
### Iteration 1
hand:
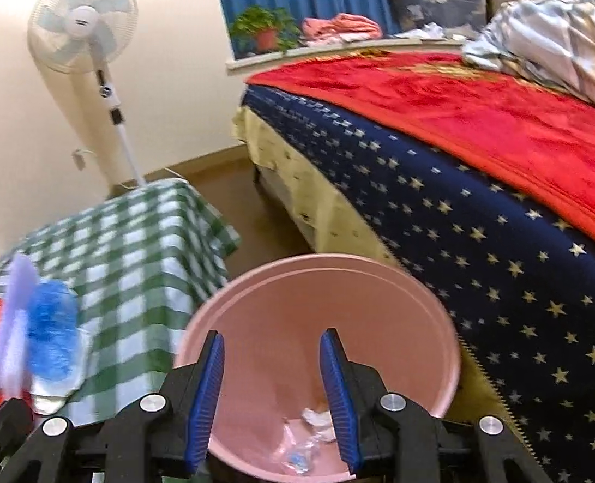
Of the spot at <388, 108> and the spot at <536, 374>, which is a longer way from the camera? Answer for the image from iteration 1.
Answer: The spot at <388, 108>, it's more distant.

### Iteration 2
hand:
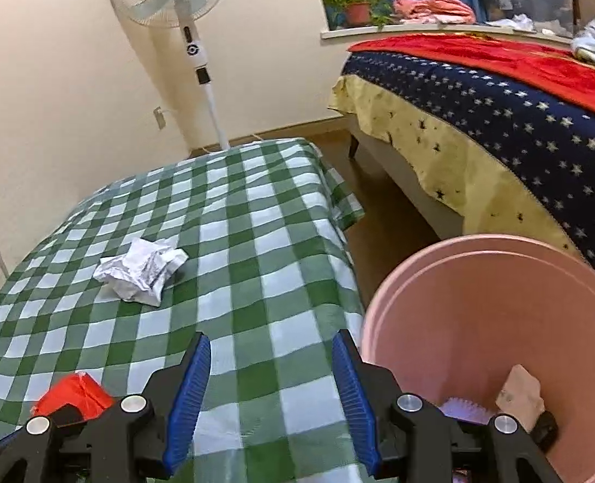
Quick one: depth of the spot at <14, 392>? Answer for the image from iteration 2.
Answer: About 0.208 meters from the camera.
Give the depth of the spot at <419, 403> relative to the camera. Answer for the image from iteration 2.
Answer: It's about 0.076 meters away.
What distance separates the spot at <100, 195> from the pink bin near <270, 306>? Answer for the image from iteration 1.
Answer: They're about 1.339 meters apart.
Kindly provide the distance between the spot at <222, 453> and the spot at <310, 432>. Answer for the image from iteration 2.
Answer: roughly 0.053 meters
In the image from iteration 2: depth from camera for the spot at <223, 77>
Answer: Depth: 1.380 meters.
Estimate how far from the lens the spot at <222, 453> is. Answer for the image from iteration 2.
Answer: About 0.161 meters.
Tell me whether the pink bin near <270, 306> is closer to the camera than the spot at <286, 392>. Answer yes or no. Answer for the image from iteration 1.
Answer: Yes
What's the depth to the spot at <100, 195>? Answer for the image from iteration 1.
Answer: The spot at <100, 195> sits about 1.350 meters away.
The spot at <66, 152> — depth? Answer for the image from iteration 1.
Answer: The camera is 1.076 meters from the spot at <66, 152>.
